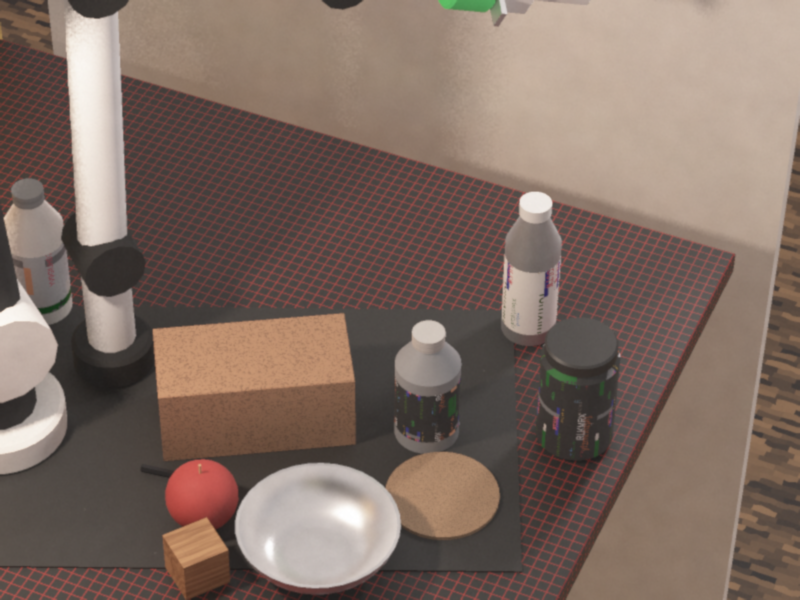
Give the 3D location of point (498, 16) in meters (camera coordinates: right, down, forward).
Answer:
(0.091, -0.261, 2.296)

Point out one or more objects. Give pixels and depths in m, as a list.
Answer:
- jar [577, 389]: 2.240 m
- box [255, 386]: 2.258 m

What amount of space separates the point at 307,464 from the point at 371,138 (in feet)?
2.208

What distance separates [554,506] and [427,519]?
0.388 feet

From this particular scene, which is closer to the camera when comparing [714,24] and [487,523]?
[487,523]

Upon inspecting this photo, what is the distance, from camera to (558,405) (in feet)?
7.423

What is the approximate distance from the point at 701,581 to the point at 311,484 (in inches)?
38.01

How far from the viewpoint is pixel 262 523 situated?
7.315 ft

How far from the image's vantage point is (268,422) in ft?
7.503

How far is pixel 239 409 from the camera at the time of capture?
2.270m

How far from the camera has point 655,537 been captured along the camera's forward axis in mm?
3068

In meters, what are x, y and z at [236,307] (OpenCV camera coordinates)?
(-0.161, 0.007, 2.455)

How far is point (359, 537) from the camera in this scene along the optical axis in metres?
2.233

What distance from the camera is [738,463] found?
9.590 feet

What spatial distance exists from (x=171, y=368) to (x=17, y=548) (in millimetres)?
213

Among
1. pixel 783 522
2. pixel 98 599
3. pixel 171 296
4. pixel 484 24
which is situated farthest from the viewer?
pixel 783 522

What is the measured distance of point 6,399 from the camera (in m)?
2.239
